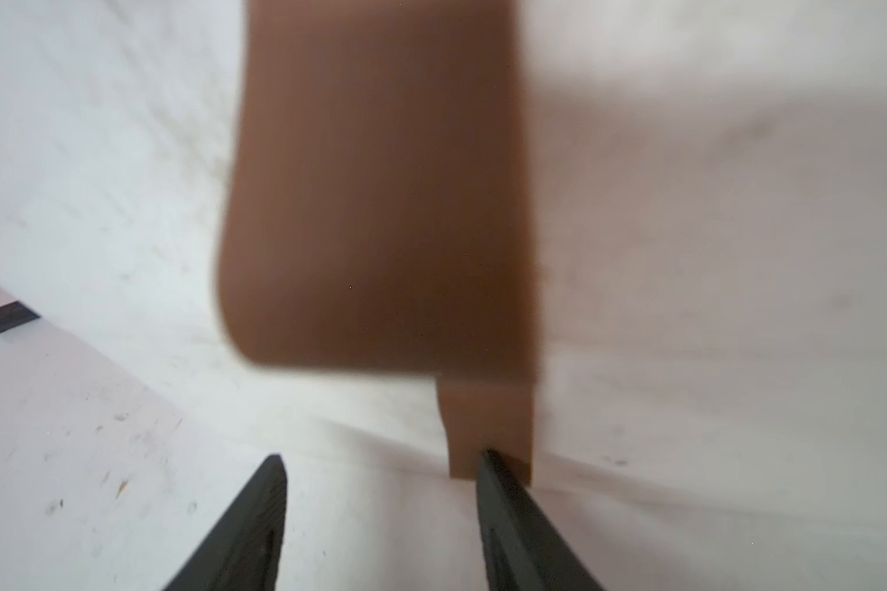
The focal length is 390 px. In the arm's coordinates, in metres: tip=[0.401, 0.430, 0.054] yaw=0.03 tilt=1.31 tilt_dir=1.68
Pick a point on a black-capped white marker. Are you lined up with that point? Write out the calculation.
Black-capped white marker: pixel (7, 316)
Spot straight below the gripper: (422, 521)
Offset right in the picture ≈ -0.285 m
Offset up in the picture ≈ 0.136 m
Picture right, in the arm's axes = (cos(yaw), sin(yaw)) = (cos(0.03), sin(0.03)) = (1.000, 0.030)
Picture up, in the arm's axes = (-sin(yaw), cos(yaw)) = (-0.030, 1.000)
Move = offset right * picture right + offset up * picture up = -0.285 * (1.000, 0.030) + 0.136 * (-0.030, 1.000) = (-0.289, 0.127) m
Goal = tip + move = (0.401, 0.430) + (-0.289, 0.127) = (0.112, 0.557) m
Distance to move = sqrt((-0.289)^2 + 0.127^2) = 0.316 m
Lined up (within 0.02 m)? 0.316 >= 0.02, so no
